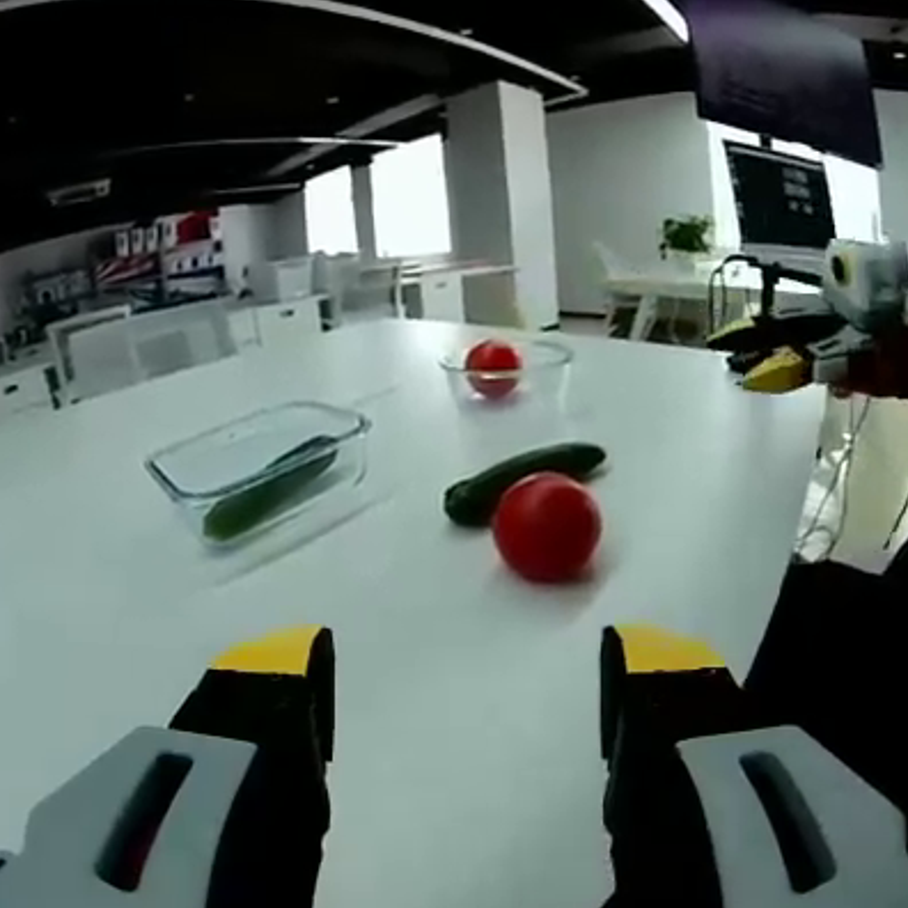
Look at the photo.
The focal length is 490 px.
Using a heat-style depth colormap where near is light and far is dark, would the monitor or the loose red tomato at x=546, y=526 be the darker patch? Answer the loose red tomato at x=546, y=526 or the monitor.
the monitor
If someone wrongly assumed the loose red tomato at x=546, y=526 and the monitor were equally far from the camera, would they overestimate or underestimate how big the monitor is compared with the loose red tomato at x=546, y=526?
underestimate
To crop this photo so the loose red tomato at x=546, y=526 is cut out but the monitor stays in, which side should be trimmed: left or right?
left
